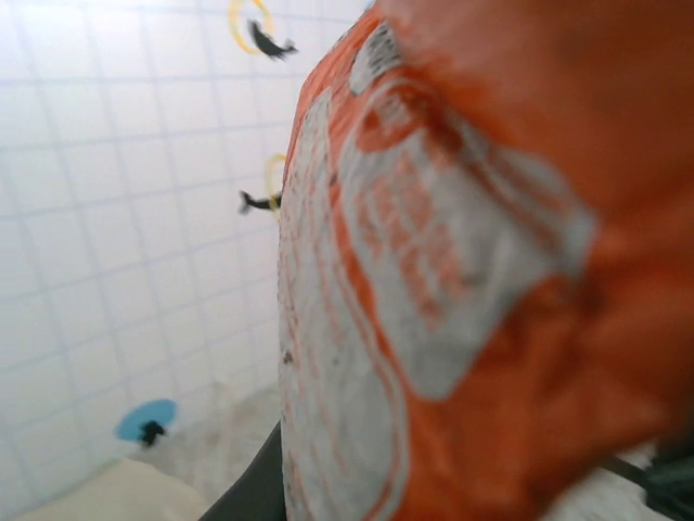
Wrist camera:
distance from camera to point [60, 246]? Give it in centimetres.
51.8 centimetres

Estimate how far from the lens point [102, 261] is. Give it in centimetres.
55.5 centimetres

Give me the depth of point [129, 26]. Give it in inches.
20.0 inches

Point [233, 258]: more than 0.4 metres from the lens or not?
yes

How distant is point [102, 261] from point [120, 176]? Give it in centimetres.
11.3 centimetres

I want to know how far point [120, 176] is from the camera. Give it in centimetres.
54.3 centimetres

